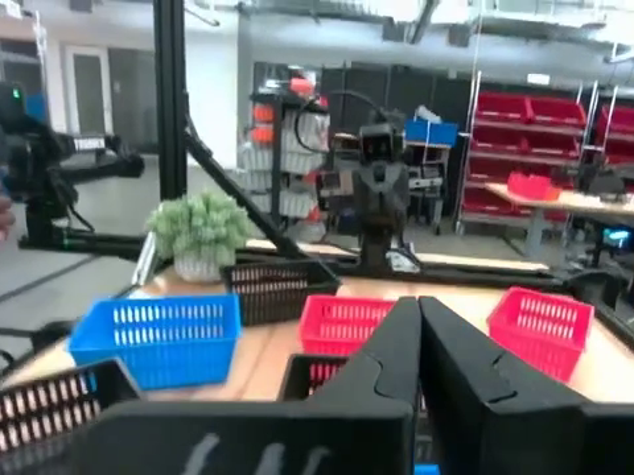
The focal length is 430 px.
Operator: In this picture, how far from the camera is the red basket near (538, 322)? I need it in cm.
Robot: around 60.6 cm
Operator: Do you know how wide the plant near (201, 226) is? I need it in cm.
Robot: around 10.3 cm
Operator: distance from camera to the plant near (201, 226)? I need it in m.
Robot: around 0.624 m
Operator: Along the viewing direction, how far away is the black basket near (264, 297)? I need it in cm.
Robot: around 55.2 cm
